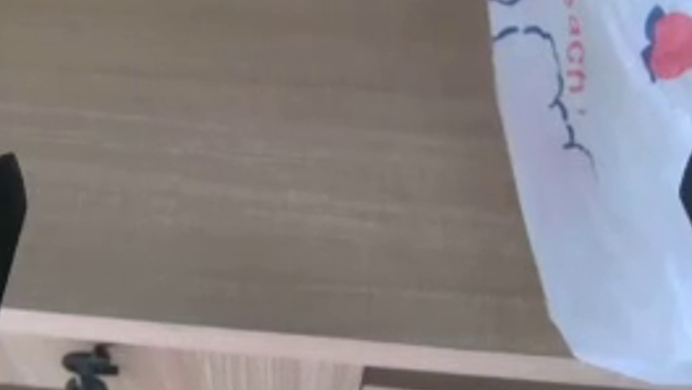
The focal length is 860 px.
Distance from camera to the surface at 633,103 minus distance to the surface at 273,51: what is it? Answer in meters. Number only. -0.180
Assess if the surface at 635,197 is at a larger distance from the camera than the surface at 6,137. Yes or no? no
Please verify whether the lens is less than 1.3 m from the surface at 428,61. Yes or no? yes
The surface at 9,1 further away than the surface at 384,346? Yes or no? yes
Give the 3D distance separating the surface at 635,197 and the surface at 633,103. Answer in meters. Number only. 0.039
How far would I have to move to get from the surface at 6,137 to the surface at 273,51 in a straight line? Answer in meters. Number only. 0.168
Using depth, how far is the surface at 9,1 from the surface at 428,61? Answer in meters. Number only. 0.268
